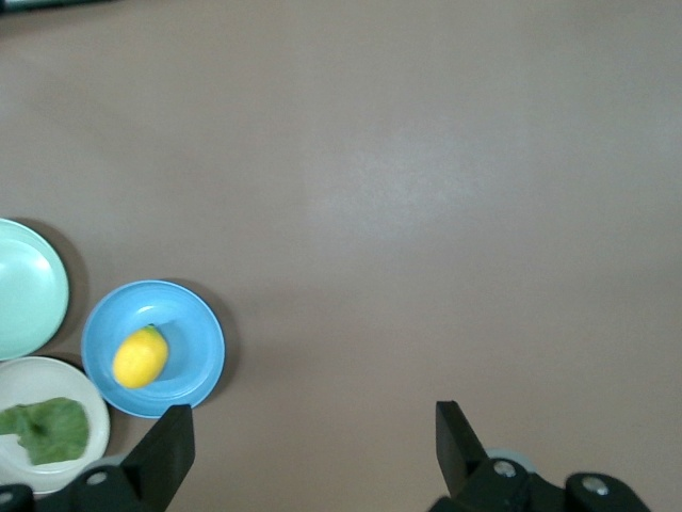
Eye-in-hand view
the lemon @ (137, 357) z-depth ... 55.2cm.
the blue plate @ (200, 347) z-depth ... 59.9cm.
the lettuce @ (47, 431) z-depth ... 60.2cm.
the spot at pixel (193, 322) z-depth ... 59.6cm.
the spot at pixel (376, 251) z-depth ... 59.9cm.
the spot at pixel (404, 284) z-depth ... 60.3cm.
